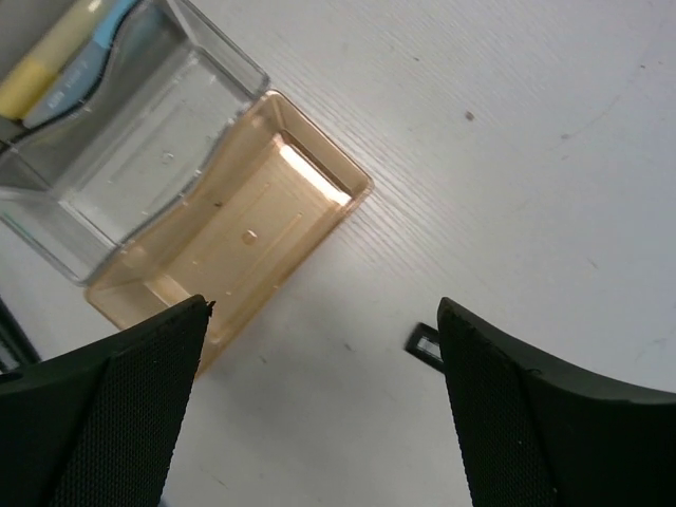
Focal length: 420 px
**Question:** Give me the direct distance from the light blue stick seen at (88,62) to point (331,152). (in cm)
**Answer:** ~17.3 cm

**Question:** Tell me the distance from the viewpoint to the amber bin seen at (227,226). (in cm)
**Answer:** Maybe 29.5 cm.

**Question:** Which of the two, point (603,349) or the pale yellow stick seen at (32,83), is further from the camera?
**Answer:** Point (603,349) is deeper.

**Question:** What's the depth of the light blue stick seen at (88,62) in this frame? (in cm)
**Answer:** Somewhere near 26.8 cm.

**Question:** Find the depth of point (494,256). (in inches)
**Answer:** I'd estimate 12.0 in.

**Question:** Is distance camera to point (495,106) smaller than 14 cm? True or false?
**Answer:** false

